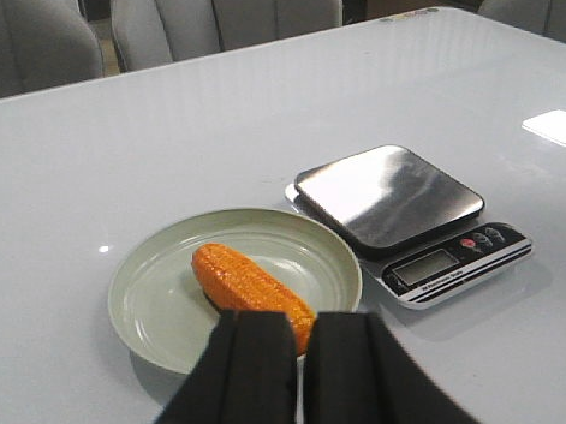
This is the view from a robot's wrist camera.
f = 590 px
**Question:** whats closer to the camera point <148, 138> or point <218, 61>
**Answer:** Point <148, 138> is the nearer one.

**Question:** whats closer to the camera point <512, 402> or point <67, 71>
**Answer:** Point <512, 402> is the nearer one.

**Question:** whats closer to the camera point <192, 251> or point <245, 102>
**Answer:** Point <192, 251> is the nearer one.

**Question:** Checking: how far is point <192, 251> from point <232, 90>?
**Answer:** About 38.1 cm.

**Question:** Compute the depth of point <232, 90> in camera coordinates.
**Answer:** 84.7 cm or so.

